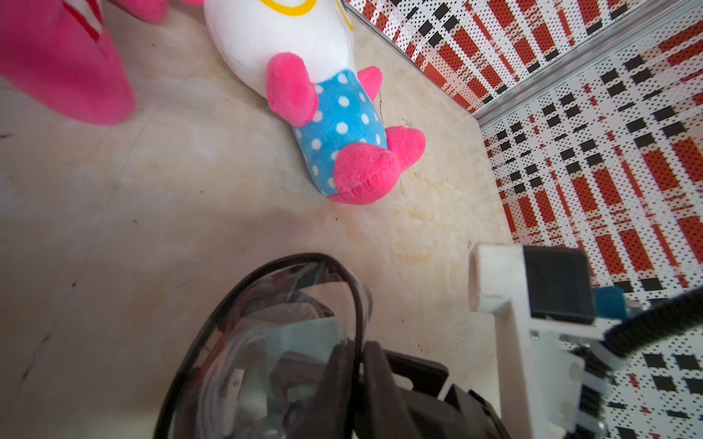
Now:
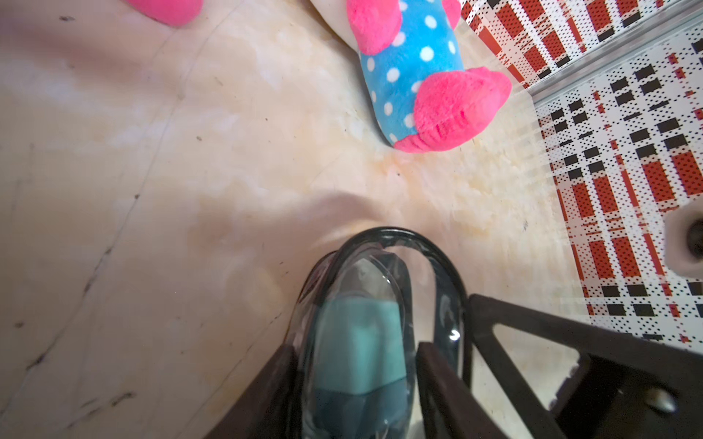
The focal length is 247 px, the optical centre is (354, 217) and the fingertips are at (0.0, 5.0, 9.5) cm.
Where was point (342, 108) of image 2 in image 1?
[278, 168]
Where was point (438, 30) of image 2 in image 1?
[350, 107]
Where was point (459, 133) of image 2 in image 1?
[369, 195]
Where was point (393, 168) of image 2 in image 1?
[330, 214]
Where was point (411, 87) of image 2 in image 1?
[330, 156]
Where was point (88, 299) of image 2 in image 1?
[26, 385]
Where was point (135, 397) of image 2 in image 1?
out of view
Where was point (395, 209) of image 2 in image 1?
[333, 251]
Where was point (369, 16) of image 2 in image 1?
[285, 106]
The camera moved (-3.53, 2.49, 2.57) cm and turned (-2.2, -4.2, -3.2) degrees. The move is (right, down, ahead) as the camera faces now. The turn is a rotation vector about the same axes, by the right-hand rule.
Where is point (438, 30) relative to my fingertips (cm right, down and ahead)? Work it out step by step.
In image 1: (350, 107)
Lens distortion: small
Without the rotation = (350, 107) rotated by (2.2, 4.2, 3.2) degrees = (375, 96)
Shift in y = 96 − 30 = 66 px
Pixels from centre = 96 − 217 = -121 px
Depth = (focal length × move down − pixels from centre × move ahead) ÷ shift = (247 × 2.49 − (-121) × 2.57) ÷ 66 = (615.03 − (-310.97)) ÷ 66 = 926 ÷ 66 = 14.0 cm
Right of the camera ≈ 4.7 cm
Down from the camera ≈ -9.9 cm
From the fingertips = (right, down, depth) − fingertips = (4.7, -9.9, 14.0) − (0.0, 5.0, 9.5) = (4.7, -14.9, 4.5) cm
Would the fingertips close on that exact spot? no
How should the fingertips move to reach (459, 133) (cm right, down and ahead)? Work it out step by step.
In image 1: (369, 195)
Lens distortion: small
Without the rotation = (369, 195) rotated by (2.2, 4.2, 3.2) degrees = (389, 187)
Shift in x = 389 − 459 = -70 px
Pixels from centre = 389 − 354 = 35 px
Depth = (focal length × move right − pixels from centre × move ahead) ÷ shift = (247 × (-3.53) − 35 × 2.57) ÷ (-70) = (-871.91 − 89.95) ÷ (-70) = -961.86 ÷ (-70) = 13.7 cm
Right of the camera ≈ 5.8 cm
Down from the camera ≈ -4.4 cm
From the fingertips = (right, down, depth) − fingertips = (5.8, -4.4, 13.7) − (0.0, 5.0, 9.5) = (5.8, -9.4, 4.2) cm
Would the fingertips close on that exact spot? no
